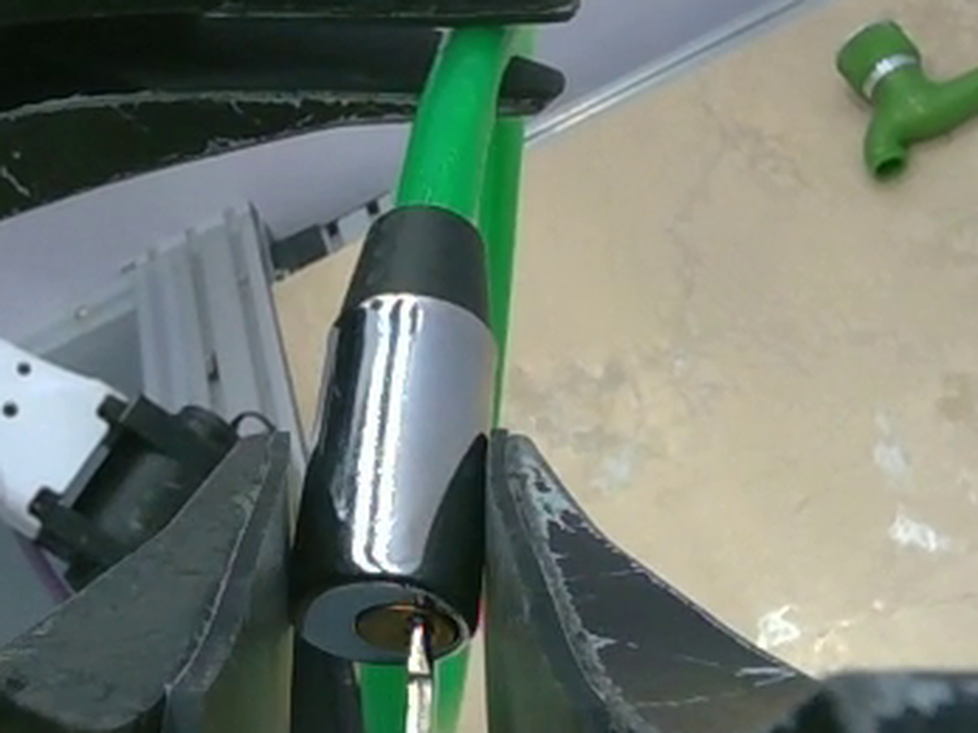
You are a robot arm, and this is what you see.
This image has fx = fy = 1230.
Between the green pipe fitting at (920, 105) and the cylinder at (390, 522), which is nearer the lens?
cylinder
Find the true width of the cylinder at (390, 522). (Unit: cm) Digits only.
2.0
